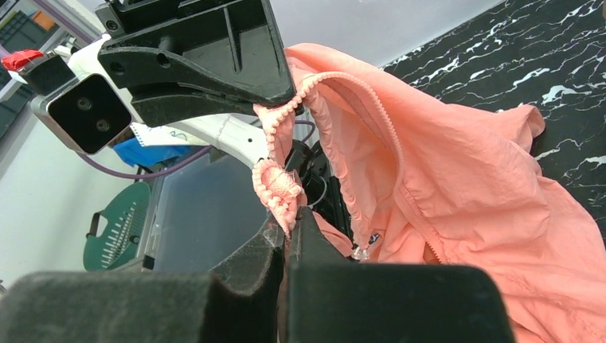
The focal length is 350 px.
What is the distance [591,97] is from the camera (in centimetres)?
45.9

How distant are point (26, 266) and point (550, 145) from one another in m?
2.410

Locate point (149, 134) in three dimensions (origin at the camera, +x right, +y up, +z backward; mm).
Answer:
(-377, 92, -852)

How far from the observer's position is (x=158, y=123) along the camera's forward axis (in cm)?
22.3

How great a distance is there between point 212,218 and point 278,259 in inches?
29.12

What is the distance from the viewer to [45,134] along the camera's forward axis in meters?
2.276

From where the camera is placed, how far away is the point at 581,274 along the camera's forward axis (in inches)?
12.33

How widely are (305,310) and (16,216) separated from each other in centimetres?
252.3

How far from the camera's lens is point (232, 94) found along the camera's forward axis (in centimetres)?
16.5

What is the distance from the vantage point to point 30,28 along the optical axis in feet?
7.657

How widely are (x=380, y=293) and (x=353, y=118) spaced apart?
0.595 feet

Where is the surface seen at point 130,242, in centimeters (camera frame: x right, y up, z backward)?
(-61.9, -25.4, -124.2)

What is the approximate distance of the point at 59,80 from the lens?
0.210 meters

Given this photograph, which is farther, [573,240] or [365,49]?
[365,49]

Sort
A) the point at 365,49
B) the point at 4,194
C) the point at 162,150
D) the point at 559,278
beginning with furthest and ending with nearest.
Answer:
the point at 4,194
the point at 162,150
the point at 365,49
the point at 559,278

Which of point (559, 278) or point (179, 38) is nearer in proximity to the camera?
point (179, 38)

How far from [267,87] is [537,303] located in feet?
1.114

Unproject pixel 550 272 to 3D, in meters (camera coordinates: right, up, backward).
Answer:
(0.239, -0.098, -0.324)

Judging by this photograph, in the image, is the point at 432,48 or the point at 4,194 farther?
the point at 4,194

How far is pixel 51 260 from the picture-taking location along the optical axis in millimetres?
2008

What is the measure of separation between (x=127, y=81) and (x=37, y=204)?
240.1cm

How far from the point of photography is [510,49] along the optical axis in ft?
1.888

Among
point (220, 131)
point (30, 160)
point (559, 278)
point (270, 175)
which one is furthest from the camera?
point (30, 160)
